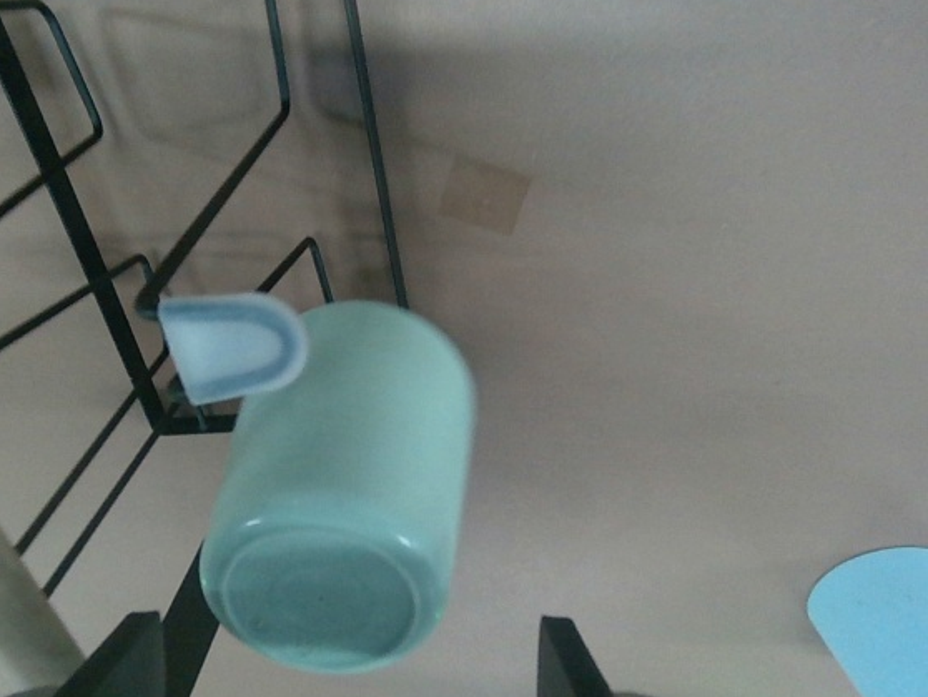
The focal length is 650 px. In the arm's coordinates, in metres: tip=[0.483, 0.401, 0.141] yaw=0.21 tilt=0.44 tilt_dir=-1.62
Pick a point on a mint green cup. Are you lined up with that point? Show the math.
Mint green cup: at (348, 478)
Where the gripper would land: (357, 631)
Gap right in the picture ≈ -0.002 m
Gap up in the picture ≈ 0.045 m
Picture right, in the arm's axes = (cos(yaw), sin(yaw)) = (cos(0.21), sin(0.21)) = (0.978, 0.208)
Picture up, in the arm's axes = (-sin(yaw), cos(yaw)) = (-0.208, 0.978)
Move = gap right × picture right + gap up × picture up = -0.002 × (0.978, 0.208) + 0.045 × (-0.208, 0.978) = (-0.011, 0.044) m
Target = tip + move = (0.483, 0.401) + (-0.011, 0.044) = (0.472, 0.445) m
Length of the move = √((-0.011)² + 0.044²) = 0.045 m
Lined up (within 0.02 m)? 0.045 ≥ 0.02, so no
